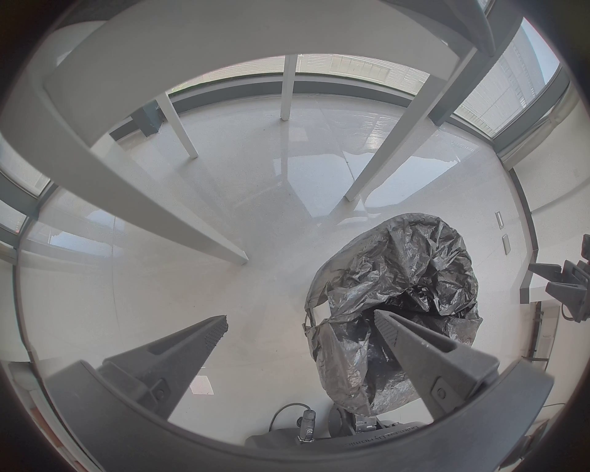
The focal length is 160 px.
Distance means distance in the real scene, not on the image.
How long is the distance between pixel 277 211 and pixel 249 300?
22.7cm

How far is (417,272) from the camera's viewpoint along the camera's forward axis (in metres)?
0.144

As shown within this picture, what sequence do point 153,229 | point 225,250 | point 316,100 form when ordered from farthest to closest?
point 316,100, point 225,250, point 153,229

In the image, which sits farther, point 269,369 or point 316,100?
point 316,100

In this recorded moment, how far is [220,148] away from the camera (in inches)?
16.93

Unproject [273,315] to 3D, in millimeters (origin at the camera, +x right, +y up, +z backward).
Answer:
(-51, -179, -340)

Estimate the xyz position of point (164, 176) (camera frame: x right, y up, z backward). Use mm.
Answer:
(-408, 188, -391)

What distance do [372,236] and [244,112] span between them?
0.622 meters

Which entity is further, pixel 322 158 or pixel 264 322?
pixel 322 158

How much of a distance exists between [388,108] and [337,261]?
0.903 meters

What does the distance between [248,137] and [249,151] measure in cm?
6.2

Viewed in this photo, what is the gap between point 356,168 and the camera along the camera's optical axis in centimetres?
46.0

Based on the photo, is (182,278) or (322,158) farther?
(322,158)

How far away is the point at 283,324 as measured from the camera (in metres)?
0.337

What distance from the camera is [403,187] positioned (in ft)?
1.533

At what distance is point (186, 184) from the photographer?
15.42 inches

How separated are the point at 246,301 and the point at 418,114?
0.470 m

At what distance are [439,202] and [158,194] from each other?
2.504 ft

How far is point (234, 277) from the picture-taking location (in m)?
0.351

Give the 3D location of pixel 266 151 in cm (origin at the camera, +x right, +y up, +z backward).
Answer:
(-8.7, 25.5, -44.0)

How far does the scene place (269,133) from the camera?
0.460 m

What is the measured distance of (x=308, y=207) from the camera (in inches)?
16.18

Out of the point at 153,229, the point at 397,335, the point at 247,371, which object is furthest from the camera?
the point at 247,371
